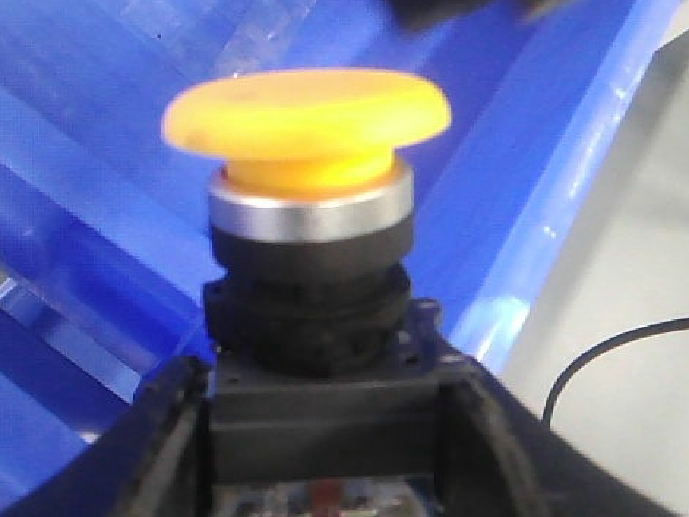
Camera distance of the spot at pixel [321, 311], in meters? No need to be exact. 0.10 m
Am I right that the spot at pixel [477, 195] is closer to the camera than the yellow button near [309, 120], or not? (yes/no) No
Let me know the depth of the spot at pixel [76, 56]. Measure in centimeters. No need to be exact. 37 cm
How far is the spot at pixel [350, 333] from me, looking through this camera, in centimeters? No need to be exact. 10 cm
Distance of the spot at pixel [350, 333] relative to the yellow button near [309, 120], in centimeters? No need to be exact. 3 cm
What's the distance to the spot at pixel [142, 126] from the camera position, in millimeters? 370 mm
